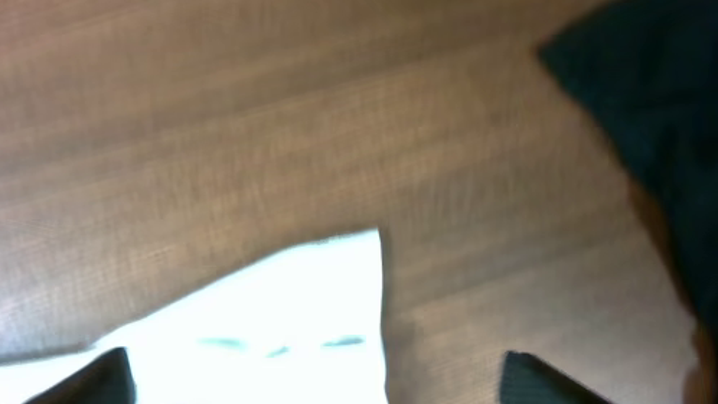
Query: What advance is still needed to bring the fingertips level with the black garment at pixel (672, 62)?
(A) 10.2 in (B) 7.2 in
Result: (B) 7.2 in
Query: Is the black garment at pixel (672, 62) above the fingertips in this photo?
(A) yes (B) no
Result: (A) yes
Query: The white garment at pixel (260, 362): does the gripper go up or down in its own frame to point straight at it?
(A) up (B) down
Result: (B) down
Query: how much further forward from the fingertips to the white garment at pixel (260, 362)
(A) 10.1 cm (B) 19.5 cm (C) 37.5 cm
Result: (A) 10.1 cm
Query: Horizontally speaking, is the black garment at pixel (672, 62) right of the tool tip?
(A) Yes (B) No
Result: (A) Yes
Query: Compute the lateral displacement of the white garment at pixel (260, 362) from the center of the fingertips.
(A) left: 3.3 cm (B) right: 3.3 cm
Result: (A) left: 3.3 cm
